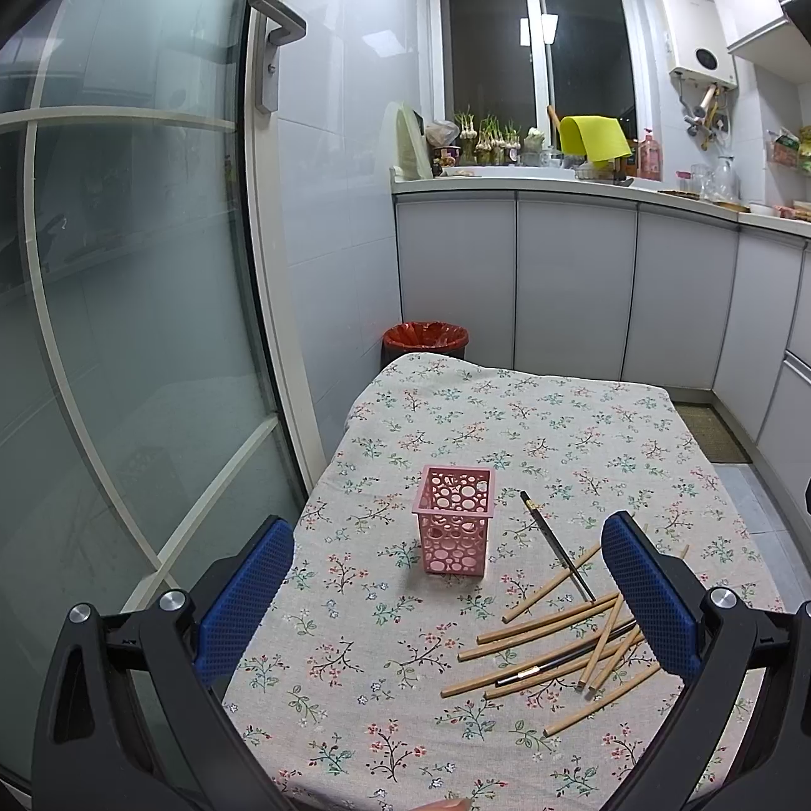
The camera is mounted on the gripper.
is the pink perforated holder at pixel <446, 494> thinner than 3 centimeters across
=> no
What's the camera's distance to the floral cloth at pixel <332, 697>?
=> 26.3 centimeters
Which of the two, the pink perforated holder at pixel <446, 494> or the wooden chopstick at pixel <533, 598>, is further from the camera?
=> the pink perforated holder
